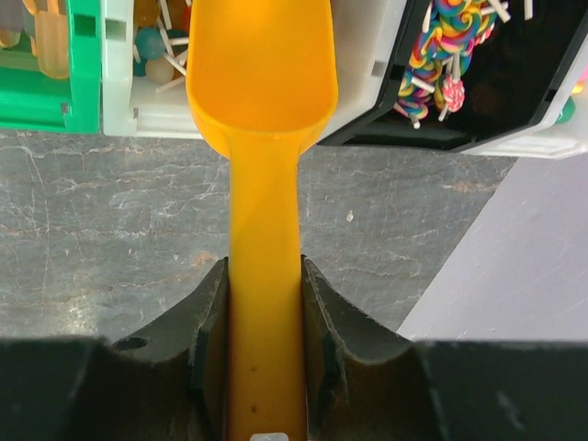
Between pixel 401,112 and pixel 355,92, what's the distance (centimetres)? Round it. Return JSON. -> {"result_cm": 8}
depth of pixel 401,112
(in centimetres) Round it. Return JSON. -> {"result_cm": 26}
i need the depth for pixel 1,146
(in centimetres) Round it. Return JSON. -> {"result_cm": 20}
How far does pixel 45,286 lie from the point of view of this shot (centimetres)? Round it. Return JSON. -> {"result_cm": 26}
For this image, determine the depth of pixel 310,180. (in centimetres) Round it. Return JSON. -> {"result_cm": 30}
In this picture, how far from the camera is pixel 48,195 (centimetres)? Round it. Return JSON. -> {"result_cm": 23}
How far does the camera sit from pixel 364,186 (centimetres)? Round it. Return JSON. -> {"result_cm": 32}
Pixel 355,92 is how far from the camera (centimetres)? Round it. Return JSON. -> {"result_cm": 19}
